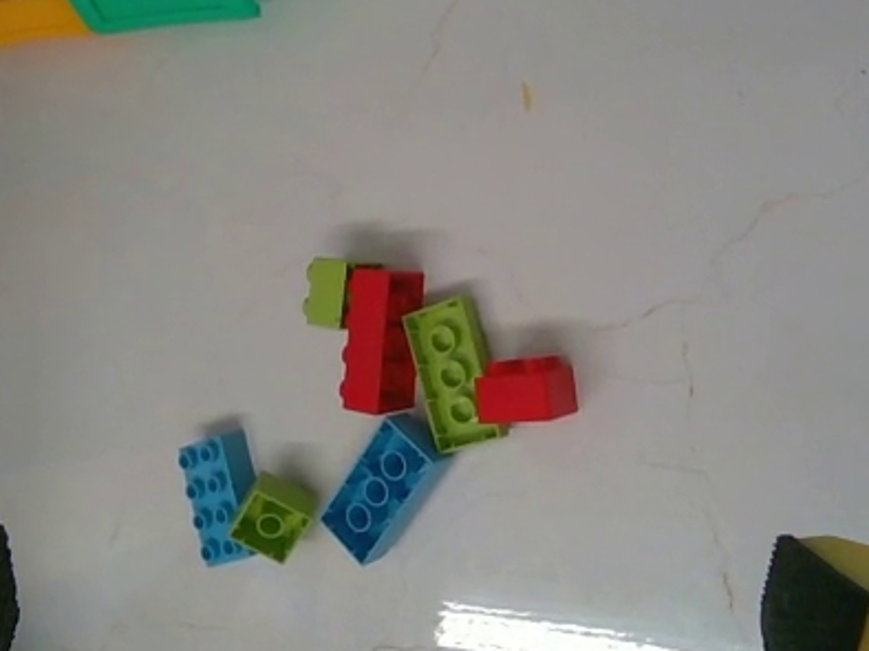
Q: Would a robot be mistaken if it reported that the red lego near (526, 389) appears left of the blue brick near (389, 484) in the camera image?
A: yes
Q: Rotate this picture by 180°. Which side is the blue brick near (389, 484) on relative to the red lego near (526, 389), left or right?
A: right
